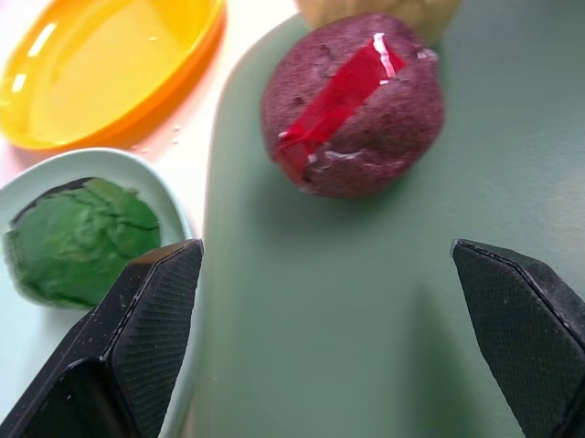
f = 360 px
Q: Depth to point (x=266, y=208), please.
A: The depth is 0.160m.
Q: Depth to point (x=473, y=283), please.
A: The depth is 0.089m.
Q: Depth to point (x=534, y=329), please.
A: The depth is 0.067m.
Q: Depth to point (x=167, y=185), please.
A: The depth is 0.161m.
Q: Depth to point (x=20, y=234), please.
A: The depth is 0.146m.
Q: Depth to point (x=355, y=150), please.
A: The depth is 0.111m.
